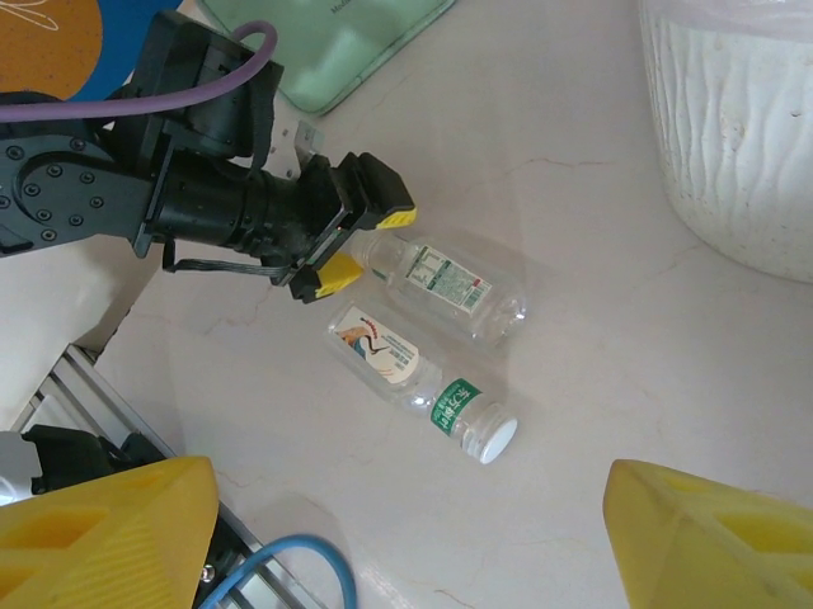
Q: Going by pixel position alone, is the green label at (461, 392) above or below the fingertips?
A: above
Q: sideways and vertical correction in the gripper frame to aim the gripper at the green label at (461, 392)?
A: 3.6 centimeters right, 13.7 centimeters down
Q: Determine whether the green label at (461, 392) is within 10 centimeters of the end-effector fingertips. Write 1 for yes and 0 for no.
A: 0
